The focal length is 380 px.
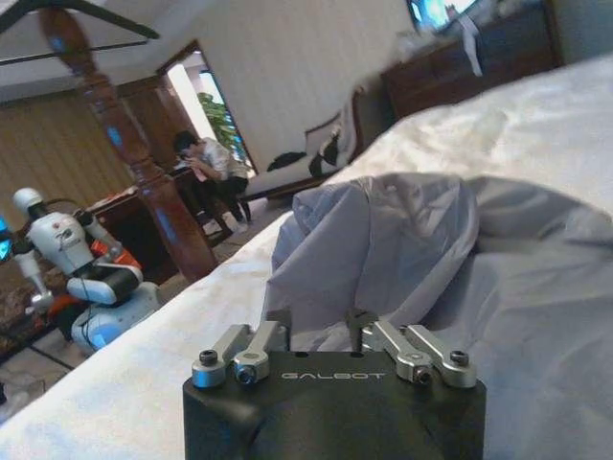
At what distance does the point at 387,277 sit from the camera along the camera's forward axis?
1.082 feet

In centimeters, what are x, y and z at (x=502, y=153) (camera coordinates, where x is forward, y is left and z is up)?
(71.3, -38.5, 15.2)

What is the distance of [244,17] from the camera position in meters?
3.904

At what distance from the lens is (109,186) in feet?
16.707

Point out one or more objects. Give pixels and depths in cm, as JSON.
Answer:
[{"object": "clothes", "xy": [402, 231], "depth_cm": 34.2}]

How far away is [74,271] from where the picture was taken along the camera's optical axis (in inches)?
95.10

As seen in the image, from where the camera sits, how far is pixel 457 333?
0.865 ft

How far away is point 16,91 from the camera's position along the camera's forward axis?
13.169 ft

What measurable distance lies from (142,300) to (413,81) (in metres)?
2.508

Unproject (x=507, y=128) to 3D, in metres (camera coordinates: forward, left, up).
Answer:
(0.877, -0.485, 0.245)

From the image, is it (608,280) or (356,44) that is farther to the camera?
(356,44)

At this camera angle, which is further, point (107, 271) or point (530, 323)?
point (107, 271)

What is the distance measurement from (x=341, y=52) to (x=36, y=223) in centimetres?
289.4

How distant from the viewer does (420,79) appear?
111.58 inches

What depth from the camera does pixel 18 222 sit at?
4180 mm

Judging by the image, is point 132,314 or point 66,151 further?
point 66,151

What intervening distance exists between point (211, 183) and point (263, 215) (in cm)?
67.3

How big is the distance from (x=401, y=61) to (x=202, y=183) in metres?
2.143
